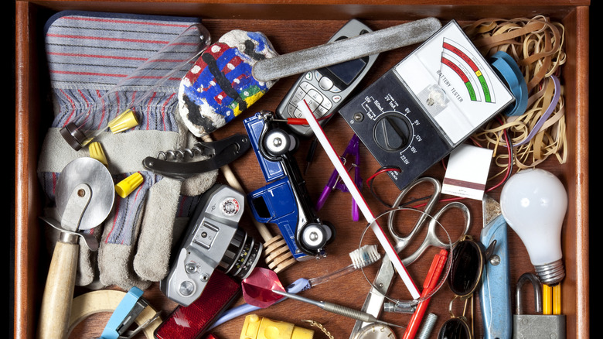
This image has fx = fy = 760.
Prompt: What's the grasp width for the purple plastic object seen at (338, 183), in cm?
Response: It's about 2.9 cm across.

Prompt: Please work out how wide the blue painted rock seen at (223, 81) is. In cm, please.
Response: Maybe 6.3 cm.

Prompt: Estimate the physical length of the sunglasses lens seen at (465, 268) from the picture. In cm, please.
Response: 5.0 cm or so.

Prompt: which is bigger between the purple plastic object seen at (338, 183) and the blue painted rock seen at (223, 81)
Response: It's the blue painted rock.

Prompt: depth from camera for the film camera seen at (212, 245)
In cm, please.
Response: That's 67.0 cm.

